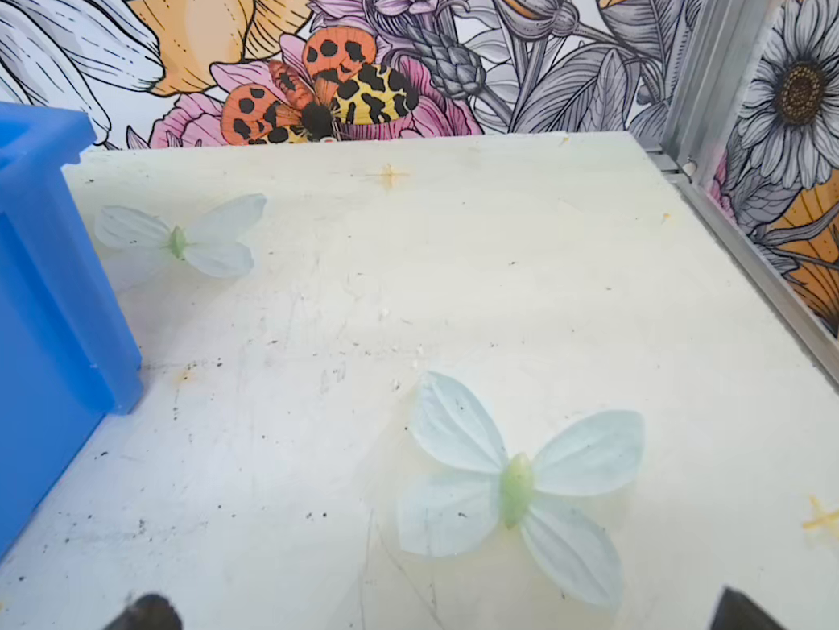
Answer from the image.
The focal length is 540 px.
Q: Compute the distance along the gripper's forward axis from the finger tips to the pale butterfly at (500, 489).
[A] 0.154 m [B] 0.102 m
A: [B]
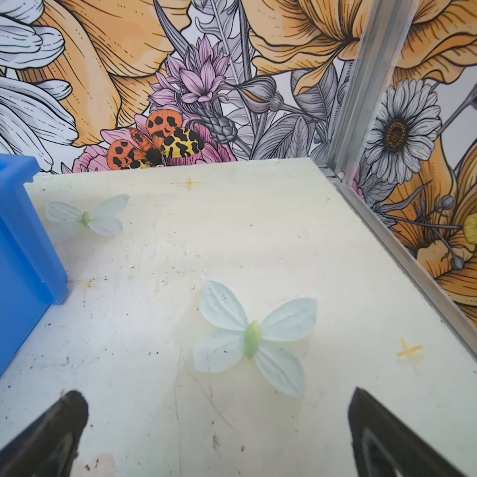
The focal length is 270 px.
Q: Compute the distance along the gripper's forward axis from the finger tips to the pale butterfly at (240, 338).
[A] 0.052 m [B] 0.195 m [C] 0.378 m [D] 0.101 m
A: [D]
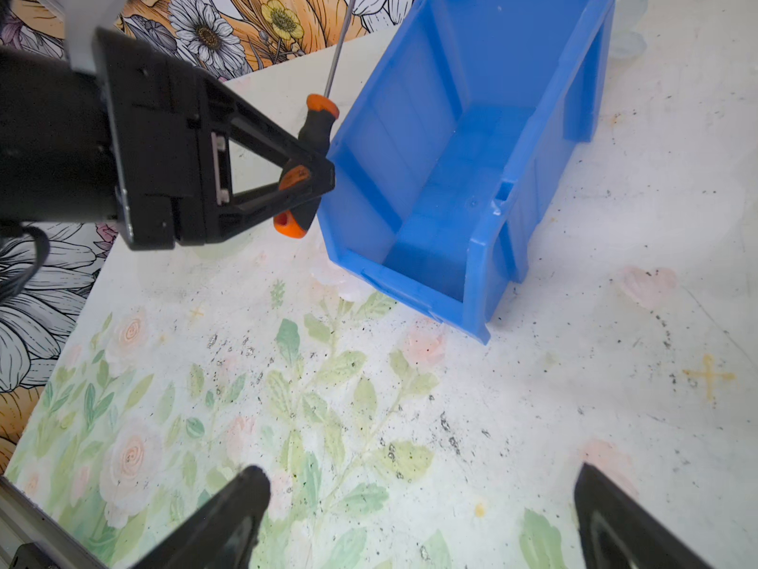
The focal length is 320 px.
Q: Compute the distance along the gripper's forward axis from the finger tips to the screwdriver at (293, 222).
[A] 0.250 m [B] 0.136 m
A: [B]
